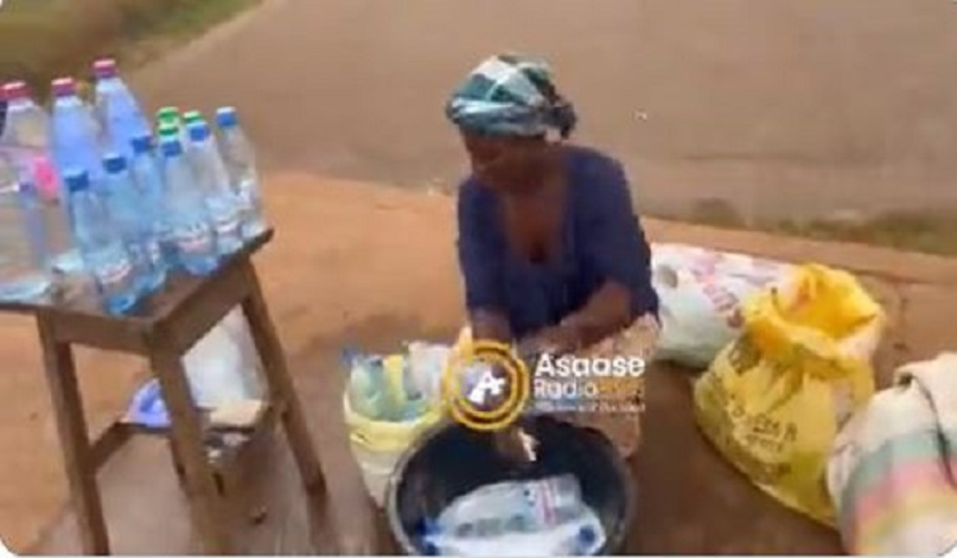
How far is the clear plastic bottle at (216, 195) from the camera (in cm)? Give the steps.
Endpoints: (195, 121), (235, 250)
Physical span ≈ 18.7 cm
Span in pixels = √((235 − 195)² + (250 − 121)²) = 135 px
Focal length ≈ 1590 px
Depth = focal length × physical span ÷ span in pixels = 1590 × 18.7 ÷ 135 = 220.2 cm
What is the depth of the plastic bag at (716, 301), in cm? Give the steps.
Endpoints: (651, 267), (791, 267)
Physical span ≈ 24.1 cm
Span in pixels = 791 − 651 = 140 px
Depth = focal length × physical span ÷ span in pixels = 1590 × 24.1 ÷ 140 = 273.7 cm
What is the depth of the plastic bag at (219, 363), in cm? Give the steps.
Endpoints: (234, 307), (262, 399)
Physical span ≈ 16.0 cm
Span in pixels = √((262 − 234)² + (399 − 307)²) = 96 px
Depth = focal length × physical span ÷ span in pixels = 1590 × 16.0 ÷ 96 = 265.0 cm
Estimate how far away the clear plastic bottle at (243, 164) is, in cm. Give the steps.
Endpoints: (226, 105), (259, 234)
Physical span ≈ 18.9 cm
Span in pixels = √((259 − 226)² + (234 − 105)²) = 133 px
Depth = focal length × physical span ÷ span in pixels = 1590 × 18.9 ÷ 133 = 225.9 cm
